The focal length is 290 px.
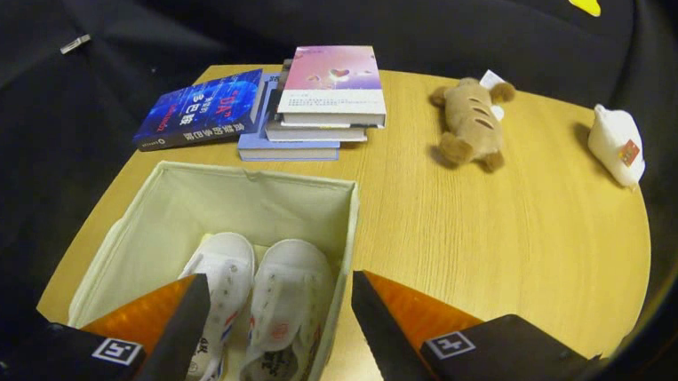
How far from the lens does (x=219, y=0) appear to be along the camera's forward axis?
0.514 m

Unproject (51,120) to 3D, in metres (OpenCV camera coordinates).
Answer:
(-0.761, -0.201, 0.470)

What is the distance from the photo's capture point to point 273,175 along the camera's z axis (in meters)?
0.228

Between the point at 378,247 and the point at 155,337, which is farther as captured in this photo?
the point at 378,247

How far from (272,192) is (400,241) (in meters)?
0.206

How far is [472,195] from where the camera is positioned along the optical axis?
0.412 metres

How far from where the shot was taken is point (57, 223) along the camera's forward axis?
0.528m

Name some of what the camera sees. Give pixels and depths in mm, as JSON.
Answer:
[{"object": "cream fabric storage box", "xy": [169, 199], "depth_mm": 250}]

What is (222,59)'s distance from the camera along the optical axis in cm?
69.0

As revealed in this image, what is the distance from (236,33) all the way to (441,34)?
1.666ft

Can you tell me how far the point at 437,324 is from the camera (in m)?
0.100

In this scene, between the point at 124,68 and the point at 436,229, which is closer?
the point at 436,229

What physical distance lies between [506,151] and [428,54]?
1.090 feet

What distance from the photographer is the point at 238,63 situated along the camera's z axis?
2.277 feet

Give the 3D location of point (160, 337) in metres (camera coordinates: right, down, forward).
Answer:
(-0.060, 0.065, 0.079)

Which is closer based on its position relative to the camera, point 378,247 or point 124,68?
point 378,247

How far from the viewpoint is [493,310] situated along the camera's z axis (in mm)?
307

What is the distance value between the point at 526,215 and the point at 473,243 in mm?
115
